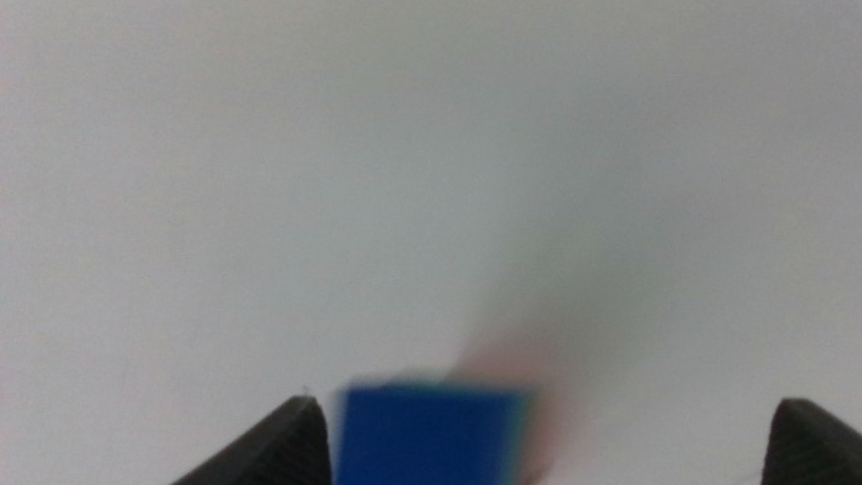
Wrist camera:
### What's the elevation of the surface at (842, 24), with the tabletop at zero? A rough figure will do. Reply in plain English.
It's 0.00 m up.

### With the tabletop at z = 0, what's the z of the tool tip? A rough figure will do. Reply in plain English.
I'd estimate 0.25 m.

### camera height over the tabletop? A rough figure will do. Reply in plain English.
It's 0.38 m up.

